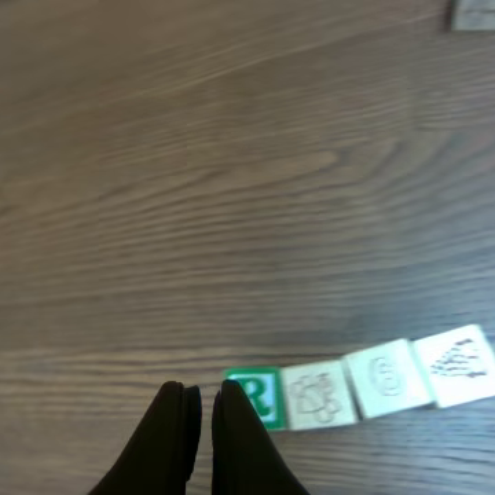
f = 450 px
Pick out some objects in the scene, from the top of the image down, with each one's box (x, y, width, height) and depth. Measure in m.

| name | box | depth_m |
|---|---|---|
| white letter block | [345, 340, 87, 79] | 0.204 |
| white letter block | [280, 360, 78, 70] | 0.213 |
| green letter block | [224, 367, 62, 63] | 0.223 |

